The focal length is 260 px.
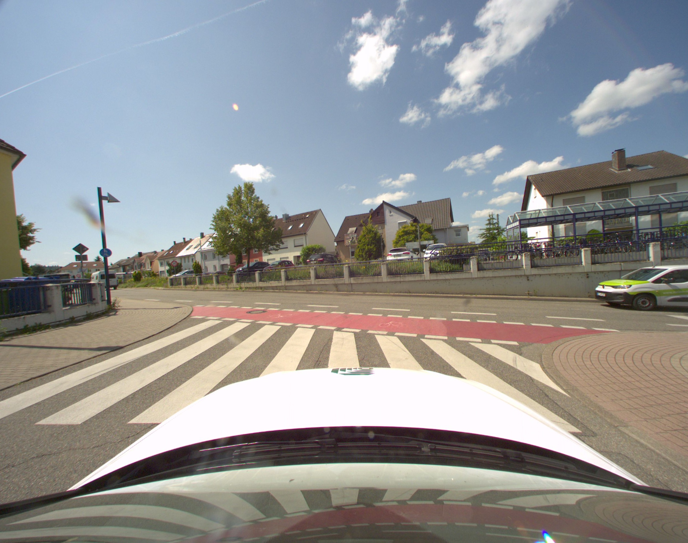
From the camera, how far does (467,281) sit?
1462cm

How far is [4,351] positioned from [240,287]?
52.5ft

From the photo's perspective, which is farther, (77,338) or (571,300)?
(571,300)

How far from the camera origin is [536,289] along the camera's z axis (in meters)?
13.5

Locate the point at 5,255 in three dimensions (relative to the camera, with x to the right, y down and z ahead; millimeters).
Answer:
(-15077, -618, 11300)

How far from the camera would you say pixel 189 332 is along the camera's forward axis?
646 centimetres

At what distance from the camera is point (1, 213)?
11.3 m

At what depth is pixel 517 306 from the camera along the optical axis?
10.9m

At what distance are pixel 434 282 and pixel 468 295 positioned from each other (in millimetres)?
1921

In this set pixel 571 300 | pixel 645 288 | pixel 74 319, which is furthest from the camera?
pixel 571 300

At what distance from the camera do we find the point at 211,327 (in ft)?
23.0

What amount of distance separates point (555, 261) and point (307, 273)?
48.6 ft

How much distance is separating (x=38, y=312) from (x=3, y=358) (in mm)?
5086

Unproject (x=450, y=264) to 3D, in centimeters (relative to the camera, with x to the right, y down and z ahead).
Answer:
(593, -34, 1497)

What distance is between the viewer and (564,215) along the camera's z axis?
15.1m

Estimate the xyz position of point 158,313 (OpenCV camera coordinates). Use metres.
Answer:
(-7.29, 1.63, 9.86)

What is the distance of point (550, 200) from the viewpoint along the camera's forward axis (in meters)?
28.5

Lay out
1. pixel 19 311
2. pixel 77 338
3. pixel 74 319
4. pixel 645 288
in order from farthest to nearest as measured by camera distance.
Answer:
pixel 645 288, pixel 74 319, pixel 19 311, pixel 77 338

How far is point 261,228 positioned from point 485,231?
46793 mm

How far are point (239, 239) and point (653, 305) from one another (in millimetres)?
26342

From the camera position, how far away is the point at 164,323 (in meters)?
7.72

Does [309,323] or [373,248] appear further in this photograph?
[373,248]
